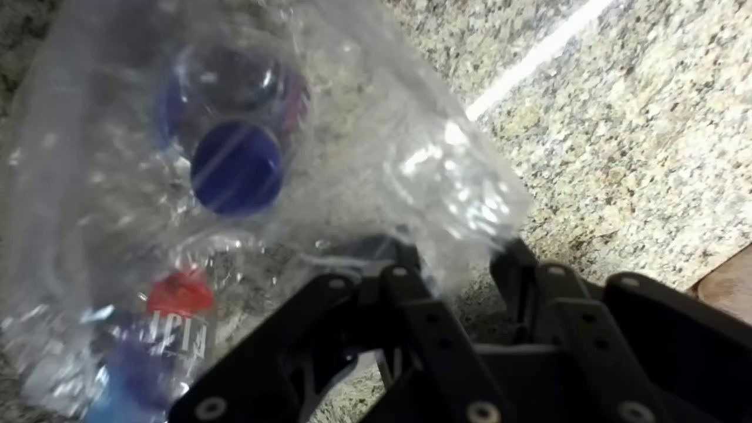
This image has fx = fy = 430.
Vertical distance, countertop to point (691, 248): 0 millimeters.
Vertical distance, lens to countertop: 307 millimeters.
